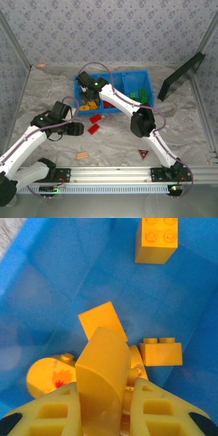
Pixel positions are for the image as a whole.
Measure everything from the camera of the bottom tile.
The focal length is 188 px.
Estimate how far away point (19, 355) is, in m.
0.147
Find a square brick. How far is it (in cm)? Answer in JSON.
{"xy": [155, 237], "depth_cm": 16.2}
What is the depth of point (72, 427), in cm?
5.5
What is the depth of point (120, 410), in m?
0.072
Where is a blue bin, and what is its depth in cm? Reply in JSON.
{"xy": [21, 292], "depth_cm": 10.5}
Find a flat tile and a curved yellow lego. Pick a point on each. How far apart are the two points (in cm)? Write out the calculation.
Flat tile: at (101, 320), depth ≈ 16.5 cm
Curved yellow lego: at (102, 364), depth ≈ 7.2 cm
Difference in the image plane ≈ 1.7 cm
Depth difference = 16.5 - 7.2 = 9.3 cm
Straight-line distance = √(difference in the image plane² + depth difference²) = √(1.7² + 9.3²) = 9.5 cm
